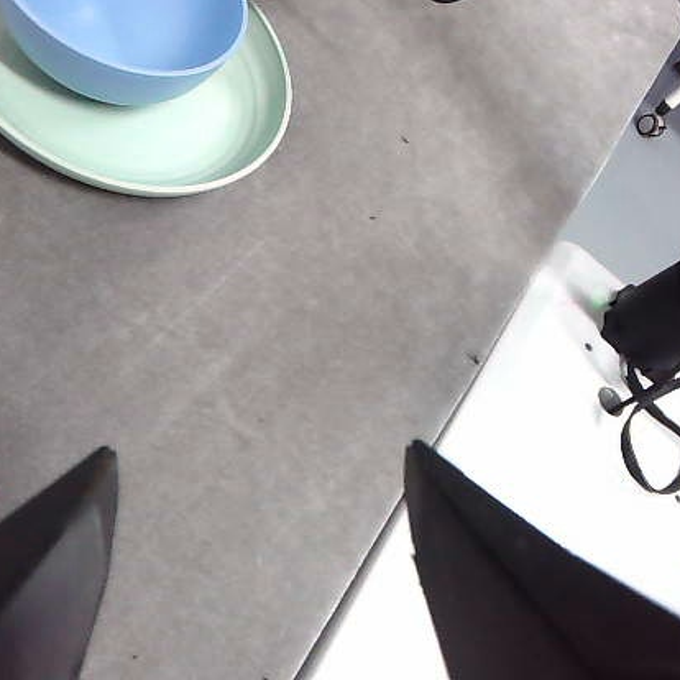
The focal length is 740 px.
[request] Which thirds line could the green plate at (188, 145) reach without crossing the centre of the frame: right or left?
[reply] Left.
[request] Sliding the green plate at (188, 145) straight sideways out of the frame, which way is the longer trip, left or right?
[reply] Right.
